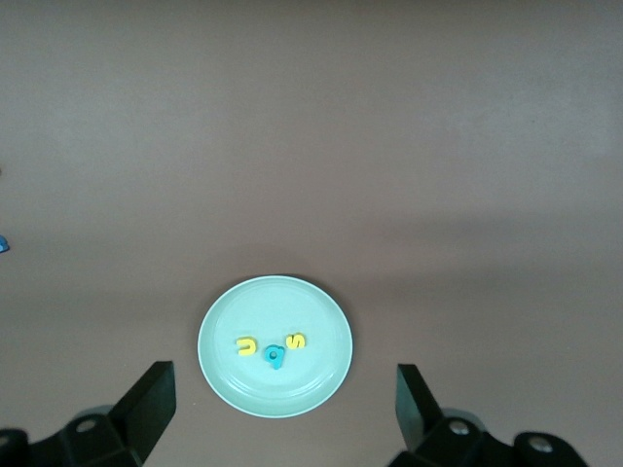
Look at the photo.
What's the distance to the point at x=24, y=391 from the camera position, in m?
Somewhere near 0.511 m.
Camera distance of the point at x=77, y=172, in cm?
About 45.8 cm from the camera.
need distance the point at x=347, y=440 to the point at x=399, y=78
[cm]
Around 49.4 cm, point to point.
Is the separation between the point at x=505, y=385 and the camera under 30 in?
yes
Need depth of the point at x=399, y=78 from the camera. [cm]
It's 44.7 cm away.
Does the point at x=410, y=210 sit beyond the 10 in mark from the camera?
yes
